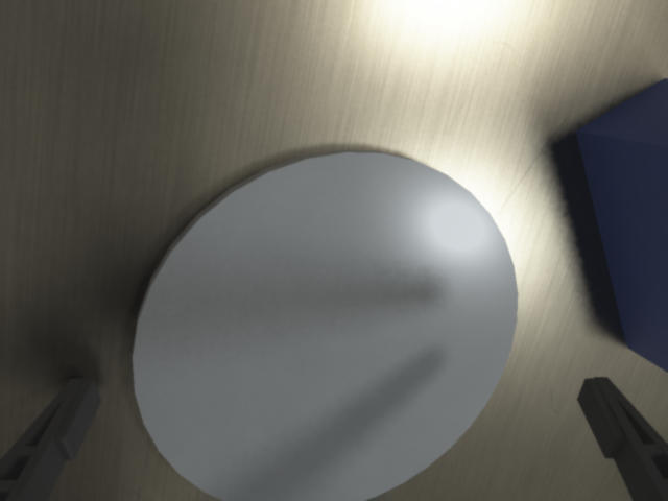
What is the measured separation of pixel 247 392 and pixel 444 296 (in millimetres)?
57

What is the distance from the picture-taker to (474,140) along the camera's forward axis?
0.433 feet

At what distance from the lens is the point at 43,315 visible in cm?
11.3

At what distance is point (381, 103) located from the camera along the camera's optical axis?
0.398ft

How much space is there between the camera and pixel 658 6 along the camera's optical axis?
0.446 feet

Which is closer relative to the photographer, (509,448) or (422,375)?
(422,375)

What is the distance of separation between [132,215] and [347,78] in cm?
5.6

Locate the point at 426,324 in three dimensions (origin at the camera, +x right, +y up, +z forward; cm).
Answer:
(2.5, -2.0, 14.1)

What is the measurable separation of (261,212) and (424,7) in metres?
0.058

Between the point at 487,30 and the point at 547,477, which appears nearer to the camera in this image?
the point at 487,30

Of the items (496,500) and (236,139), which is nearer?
(236,139)

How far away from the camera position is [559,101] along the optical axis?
13.6cm

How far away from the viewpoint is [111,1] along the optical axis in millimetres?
98

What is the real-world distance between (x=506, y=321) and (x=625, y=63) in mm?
76

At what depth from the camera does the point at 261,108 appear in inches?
4.46

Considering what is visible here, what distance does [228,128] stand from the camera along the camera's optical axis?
0.369ft

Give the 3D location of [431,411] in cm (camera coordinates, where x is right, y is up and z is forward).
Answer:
(2.8, -4.7, 15.3)
